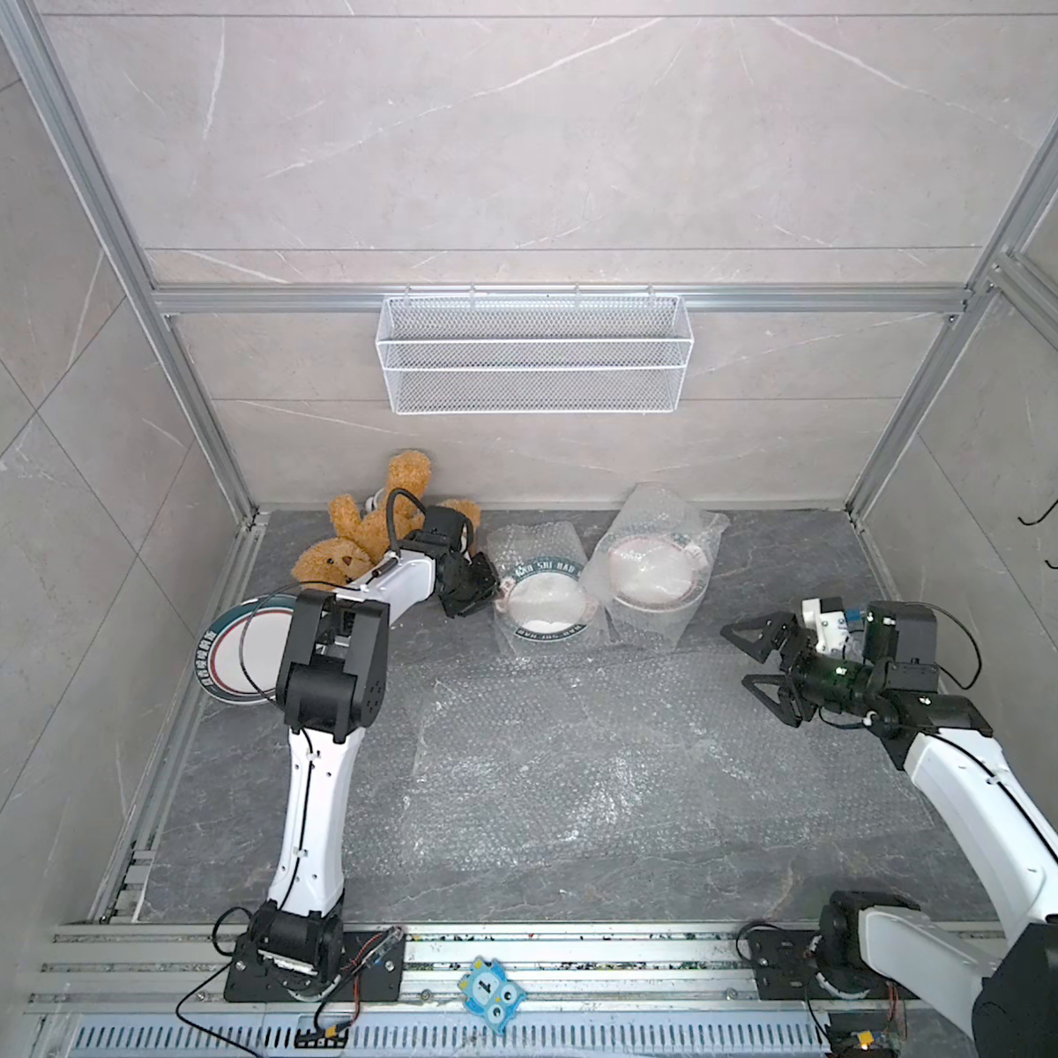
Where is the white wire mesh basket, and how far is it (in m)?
(438, 363), 1.018 m
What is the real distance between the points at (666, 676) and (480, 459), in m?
0.510
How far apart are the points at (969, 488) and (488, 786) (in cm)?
85.9
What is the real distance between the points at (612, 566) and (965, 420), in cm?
58.3
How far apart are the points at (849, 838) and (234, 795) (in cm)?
83.2
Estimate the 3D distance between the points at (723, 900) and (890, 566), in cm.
72.2
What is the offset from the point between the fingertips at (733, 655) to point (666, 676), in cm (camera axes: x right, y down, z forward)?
-4.6, 5.8, 17.4
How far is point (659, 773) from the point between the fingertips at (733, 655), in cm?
20.8
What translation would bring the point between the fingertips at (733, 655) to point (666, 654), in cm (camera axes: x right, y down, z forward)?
-4.0, 2.8, 20.5
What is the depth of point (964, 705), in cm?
59.0
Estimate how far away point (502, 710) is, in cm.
95.9
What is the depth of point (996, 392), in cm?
93.4
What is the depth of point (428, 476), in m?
1.111
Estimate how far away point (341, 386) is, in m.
1.059
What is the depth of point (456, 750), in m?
0.909
